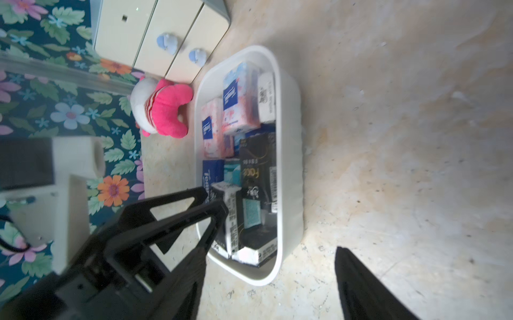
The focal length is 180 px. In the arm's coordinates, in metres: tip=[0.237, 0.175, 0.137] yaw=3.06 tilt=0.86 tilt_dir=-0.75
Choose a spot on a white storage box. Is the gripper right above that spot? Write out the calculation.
White storage box: pixel (257, 55)
Spot straight below the gripper: (346, 211)
Error right in the image ≈ -0.070 m
Error up in the image ≈ 0.157 m
Image right, in the arm's axes = (cos(yaw), sin(yaw)) = (cos(3.06), sin(3.06)) = (-0.997, 0.082)
Image up, in the arm's axes = (-sin(yaw), cos(yaw)) = (-0.082, -0.997)
Move = error right × image right + error up × image up = -0.070 × (-0.997, 0.082) + 0.157 × (-0.082, -0.997) = (0.057, -0.162) m
Goal = tip + move = (0.237, 0.175) + (0.057, -0.162) = (0.294, 0.013) m
Length of the move = √(0.057² + (-0.162)²) = 0.172 m
Lined up (within 0.02 m)? 0.172 ≥ 0.02, so no
